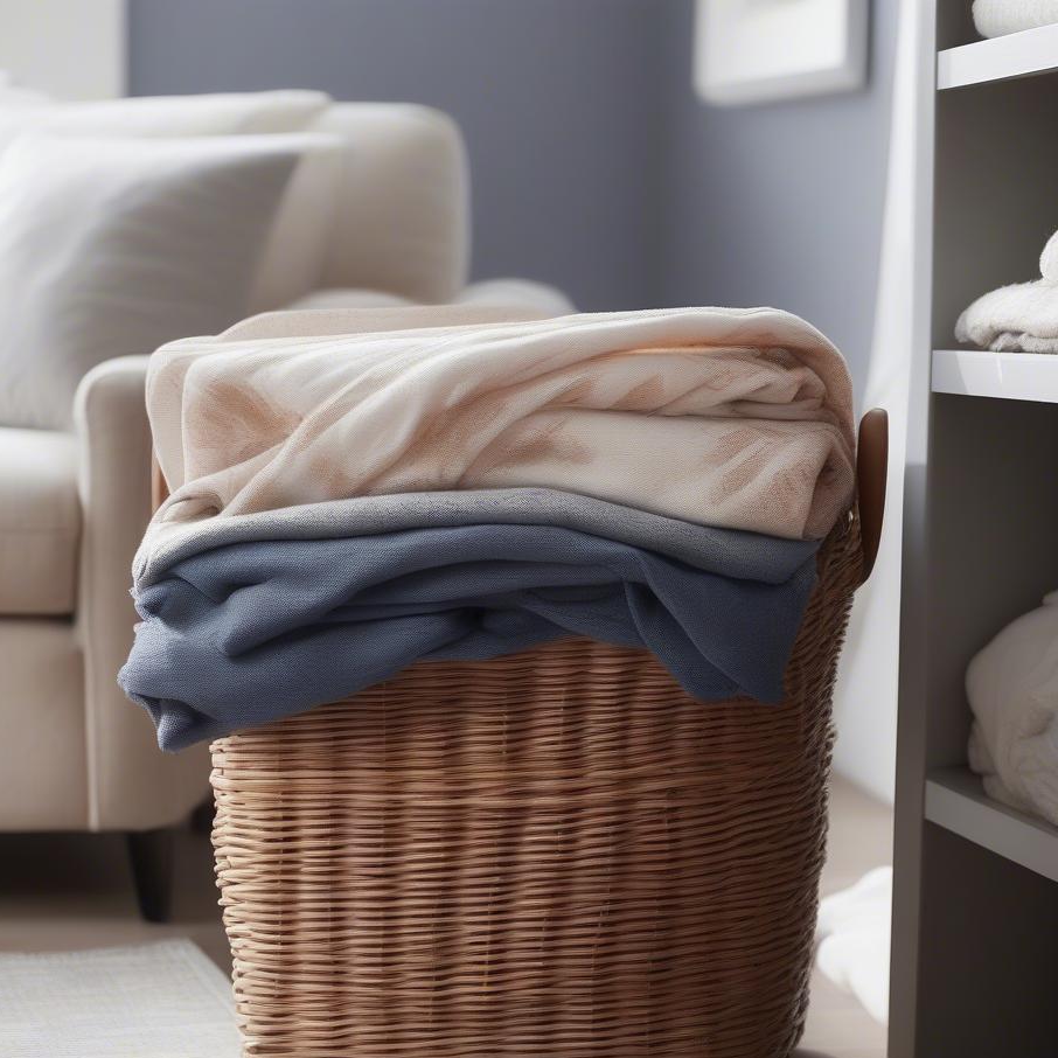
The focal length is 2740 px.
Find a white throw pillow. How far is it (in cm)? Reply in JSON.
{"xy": [84, 270], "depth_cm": 256.2}
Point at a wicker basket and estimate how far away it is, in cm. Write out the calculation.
Location: (541, 879)
Endpoints: (236, 975), (821, 784)
Span in pixels = √((821 - 236)² + (975 - 784)²) = 615 px
True span ≈ 41.4 cm
Distance from the camera = focal length × true span / span in pixels = 2740 × 41.4 / 615 = 184.4 cm
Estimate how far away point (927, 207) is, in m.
1.965
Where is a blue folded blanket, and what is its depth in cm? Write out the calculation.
Location: (445, 610)
Endpoints: (139, 639), (813, 582)
Span in pixels = √((813 - 139)² + (639 - 582)²) = 676 px
True span ≈ 43.6 cm
Distance from the camera = focal length × true span / span in pixels = 2740 × 43.6 / 676 = 176.7 cm
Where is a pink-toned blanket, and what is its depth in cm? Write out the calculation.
Location: (512, 412)
Endpoints: (148, 403), (851, 417)
Span in pixels = √((851 - 148)² + (417 - 403)²) = 703 px
True span ≈ 46.1 cm
Distance from the camera = focal length × true span / span in pixels = 2740 × 46.1 / 703 = 179.7 cm
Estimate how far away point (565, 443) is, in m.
1.788
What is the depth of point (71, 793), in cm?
232.9
